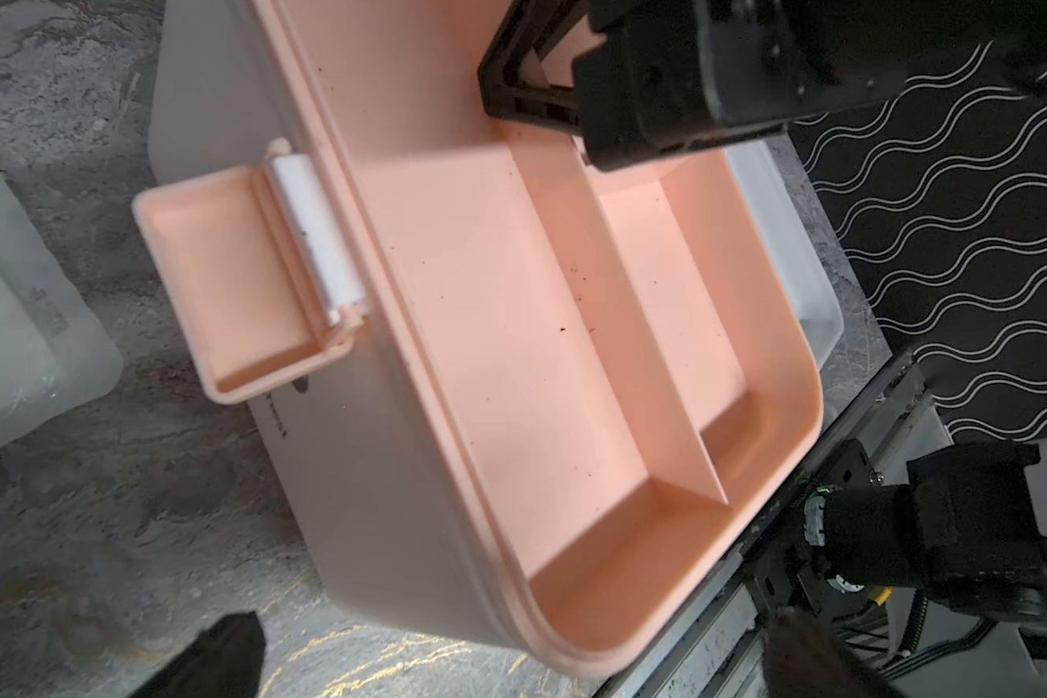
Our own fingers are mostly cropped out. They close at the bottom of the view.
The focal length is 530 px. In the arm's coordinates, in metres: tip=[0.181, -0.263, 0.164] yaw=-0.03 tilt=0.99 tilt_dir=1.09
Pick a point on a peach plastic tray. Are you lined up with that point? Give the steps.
Peach plastic tray: pixel (513, 325)
Going straight down, the gripper lands at: (308, 610)
Error right in the image ≈ 0.028 m
Error up in the image ≈ 0.083 m
Image right, in the arm's axes = (cos(yaw), sin(yaw)) = (cos(-0.03), sin(-0.03)) = (1.000, -0.030)
Image up, in the arm's axes = (-sin(yaw), cos(yaw)) = (0.030, 1.000)
Move = error right * image right + error up * image up = 0.028 * (1.000, -0.030) + 0.083 * (0.030, 1.000) = (0.030, 0.082) m
Goal = tip + move = (0.181, -0.263) + (0.030, 0.082) = (0.211, -0.181) m
Distance to move = sqrt(0.030^2 + 0.082^2) = 0.087 m
Lined up (within 0.02 m)? 0.087 >= 0.02, so no
